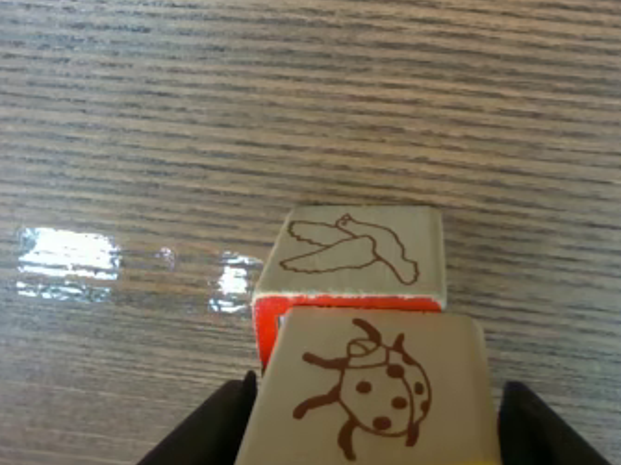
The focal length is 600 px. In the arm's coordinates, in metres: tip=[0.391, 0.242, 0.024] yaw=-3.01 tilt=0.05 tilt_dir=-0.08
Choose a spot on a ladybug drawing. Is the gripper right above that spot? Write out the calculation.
Ladybug drawing: at (379, 391)
Going straight down, the gripper lands at: (385, 292)
Offset right in the picture ≈ 0.001 m
Offset up in the picture ≈ 0.016 m, after correcting for the viewing angle (in raw pixels, the point is below the landing spot)
Picture right, in the arm's axes = (cos(yaw), sin(yaw)) = (cos(-3.01), sin(-3.01)) = (-0.991, -0.131)
Picture up, in the arm's axes = (-sin(yaw), cos(yaw)) = (0.131, -0.991)
Move = offset right * picture right + offset up * picture up = 0.001 * (-0.991, -0.131) + 0.016 * (0.131, -0.991) = (0.001, -0.016) m
Target = tip + move = (0.391, 0.242) + (0.001, -0.016) = (0.392, 0.226) m
Length of the move = sqrt(0.001^2 + (-0.016)^2) = 0.016 m
Lined up (within 0.02 m)? 0.016 < 0.02, so yes
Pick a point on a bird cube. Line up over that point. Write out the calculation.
Bird cube: at (358, 254)
Going straight down, the gripper lands at: (385, 292)
Offset right in the picture ≈ -0.003 m
Offset up in the picture ≈ 0.021 m
Picture right, in the arm's axes = (cos(yaw), sin(yaw)) = (cos(-3.01), sin(-3.01)) = (-0.991, -0.131)
Picture up, in the arm's axes = (-sin(yaw), cos(yaw)) = (0.131, -0.991)
Move = offset right * picture right + offset up * picture up = -0.003 * (-0.991, -0.131) + 0.021 * (0.131, -0.991) = (0.006, -0.020) m
Target = tip + move = (0.391, 0.242) + (0.006, -0.020) = (0.397, 0.222) m
Length of the move = sqrt(0.006^2 + (-0.020)^2) = 0.021 m
Already lined up (within 0.02 m)? 0.021 >= 0.02, so no
